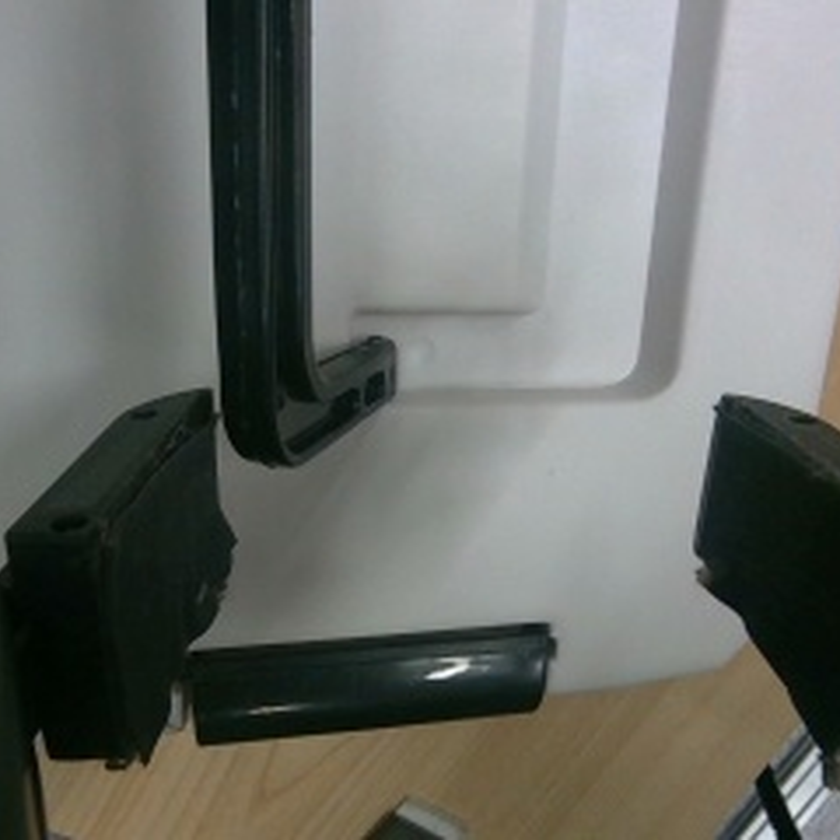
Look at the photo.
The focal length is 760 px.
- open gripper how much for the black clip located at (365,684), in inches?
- 0.7 inches
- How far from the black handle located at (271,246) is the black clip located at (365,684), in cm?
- 9.4 centimeters
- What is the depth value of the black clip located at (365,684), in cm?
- 14.6 centimeters
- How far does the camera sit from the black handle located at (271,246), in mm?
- 83 millimeters
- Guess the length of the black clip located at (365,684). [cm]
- 7.0 centimeters
